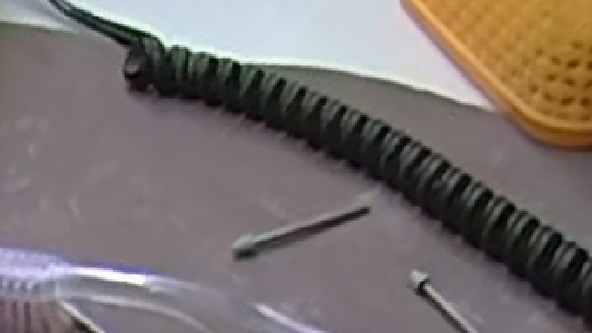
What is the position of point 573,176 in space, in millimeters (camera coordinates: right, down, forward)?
(78, 3, 367)

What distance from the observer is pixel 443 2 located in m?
0.426

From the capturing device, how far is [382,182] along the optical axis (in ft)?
1.184

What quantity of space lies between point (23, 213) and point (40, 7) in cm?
12.4

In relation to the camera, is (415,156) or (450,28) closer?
(415,156)

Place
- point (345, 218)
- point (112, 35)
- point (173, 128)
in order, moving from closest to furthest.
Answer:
point (345, 218) → point (173, 128) → point (112, 35)

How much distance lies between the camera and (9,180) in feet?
1.184

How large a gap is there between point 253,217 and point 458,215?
2.17 inches

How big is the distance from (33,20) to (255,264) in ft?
0.523

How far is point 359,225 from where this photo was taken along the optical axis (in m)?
0.346

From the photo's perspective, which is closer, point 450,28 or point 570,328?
point 570,328

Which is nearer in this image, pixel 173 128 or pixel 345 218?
pixel 345 218

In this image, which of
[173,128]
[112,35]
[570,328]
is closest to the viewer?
[570,328]

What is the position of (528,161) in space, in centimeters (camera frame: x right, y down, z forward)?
(6.7, -0.2, 37.7)

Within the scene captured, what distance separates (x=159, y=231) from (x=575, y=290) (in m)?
0.109

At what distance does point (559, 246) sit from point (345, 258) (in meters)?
0.054

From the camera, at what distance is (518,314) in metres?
0.320

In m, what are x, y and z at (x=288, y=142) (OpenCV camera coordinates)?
(-0.002, -0.007, 0.383)

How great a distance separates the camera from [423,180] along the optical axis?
351mm

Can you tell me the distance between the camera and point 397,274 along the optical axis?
0.329m

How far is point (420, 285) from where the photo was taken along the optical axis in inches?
12.75

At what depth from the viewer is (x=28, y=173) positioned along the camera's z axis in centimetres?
36.4

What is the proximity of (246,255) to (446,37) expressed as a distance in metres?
0.132
